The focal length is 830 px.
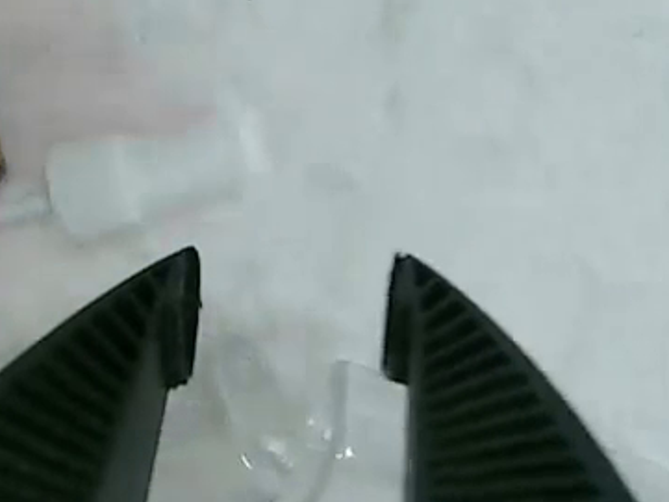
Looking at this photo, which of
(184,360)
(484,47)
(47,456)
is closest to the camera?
(47,456)

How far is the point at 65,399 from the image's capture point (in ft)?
0.33

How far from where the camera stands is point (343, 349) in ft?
0.70

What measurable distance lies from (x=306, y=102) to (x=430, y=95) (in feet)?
0.09

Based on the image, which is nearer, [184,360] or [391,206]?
[184,360]

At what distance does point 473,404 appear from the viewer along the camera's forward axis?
0.10 meters

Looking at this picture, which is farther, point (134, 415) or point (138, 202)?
point (138, 202)

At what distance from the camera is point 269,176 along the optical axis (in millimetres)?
200

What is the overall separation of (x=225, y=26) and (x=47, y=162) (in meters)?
0.06

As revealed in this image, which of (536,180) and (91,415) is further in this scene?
(536,180)

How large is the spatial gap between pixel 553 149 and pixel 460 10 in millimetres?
39

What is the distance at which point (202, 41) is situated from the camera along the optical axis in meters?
0.19

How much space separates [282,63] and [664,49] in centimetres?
8.4

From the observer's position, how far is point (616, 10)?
0.18m

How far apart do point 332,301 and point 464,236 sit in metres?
0.04

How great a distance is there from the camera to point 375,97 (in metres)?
0.19

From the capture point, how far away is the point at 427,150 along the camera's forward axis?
0.20 m

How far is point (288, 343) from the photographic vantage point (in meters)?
0.21

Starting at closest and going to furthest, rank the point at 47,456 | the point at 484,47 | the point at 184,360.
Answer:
the point at 47,456
the point at 184,360
the point at 484,47

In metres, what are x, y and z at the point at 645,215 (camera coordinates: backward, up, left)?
(-0.202, 0.008, -0.072)

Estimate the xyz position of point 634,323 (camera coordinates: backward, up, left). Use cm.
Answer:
(-21.1, -1.7, -7.2)

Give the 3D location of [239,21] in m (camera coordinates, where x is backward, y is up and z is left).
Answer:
(-0.190, 0.053, 0.022)
